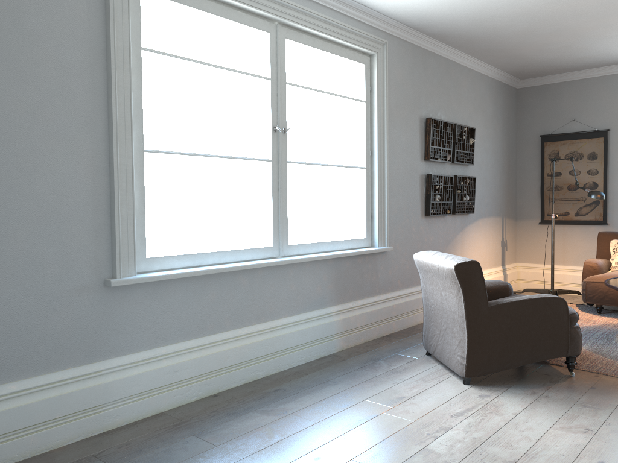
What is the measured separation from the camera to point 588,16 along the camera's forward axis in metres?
4.59

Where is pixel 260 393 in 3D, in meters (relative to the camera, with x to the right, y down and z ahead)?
(-0.30, 1.01, 3.26)

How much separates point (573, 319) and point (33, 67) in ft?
11.2

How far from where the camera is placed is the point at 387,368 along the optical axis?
375cm

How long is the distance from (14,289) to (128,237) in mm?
602

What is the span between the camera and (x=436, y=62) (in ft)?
17.6

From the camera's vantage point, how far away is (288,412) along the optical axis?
117 inches

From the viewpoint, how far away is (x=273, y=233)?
12.2 feet

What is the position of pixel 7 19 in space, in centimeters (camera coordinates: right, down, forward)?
(-135, -93, 239)

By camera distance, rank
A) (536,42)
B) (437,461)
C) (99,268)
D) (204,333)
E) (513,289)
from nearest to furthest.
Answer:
(437,461) < (99,268) < (204,333) < (536,42) < (513,289)

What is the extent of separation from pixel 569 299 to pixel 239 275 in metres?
4.60

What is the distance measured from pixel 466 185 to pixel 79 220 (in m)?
4.24

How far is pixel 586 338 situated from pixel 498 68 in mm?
3387

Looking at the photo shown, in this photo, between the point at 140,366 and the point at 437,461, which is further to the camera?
the point at 140,366

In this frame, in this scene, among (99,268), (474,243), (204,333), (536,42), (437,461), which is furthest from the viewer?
(474,243)

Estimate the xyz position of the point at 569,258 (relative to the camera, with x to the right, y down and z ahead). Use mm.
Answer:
(3250, 379, 6680)

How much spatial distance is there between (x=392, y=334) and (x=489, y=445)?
85.6 inches

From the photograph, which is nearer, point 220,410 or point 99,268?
point 99,268

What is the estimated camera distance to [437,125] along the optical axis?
17.2ft

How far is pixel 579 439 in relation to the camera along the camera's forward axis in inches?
102

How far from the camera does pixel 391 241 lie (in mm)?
4812

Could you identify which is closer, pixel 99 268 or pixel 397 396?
pixel 99 268

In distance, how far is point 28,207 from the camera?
2471 mm
